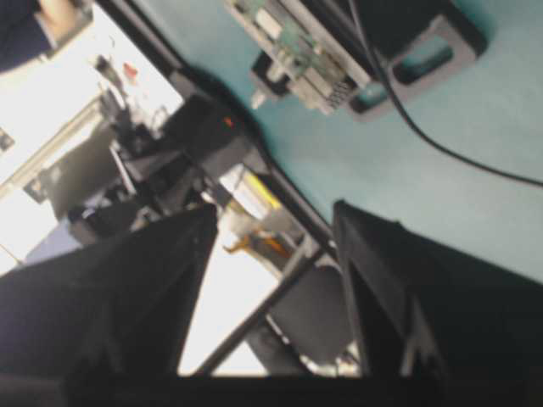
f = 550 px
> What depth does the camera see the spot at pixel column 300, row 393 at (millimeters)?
70
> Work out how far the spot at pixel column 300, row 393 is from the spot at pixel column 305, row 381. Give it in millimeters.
2
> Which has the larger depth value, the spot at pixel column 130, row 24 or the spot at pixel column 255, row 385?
spot at pixel column 130, row 24
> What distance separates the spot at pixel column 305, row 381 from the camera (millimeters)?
72
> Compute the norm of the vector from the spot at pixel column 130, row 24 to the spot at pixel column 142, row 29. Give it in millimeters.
17
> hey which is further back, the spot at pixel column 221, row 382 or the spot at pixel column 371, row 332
spot at pixel column 371, row 332
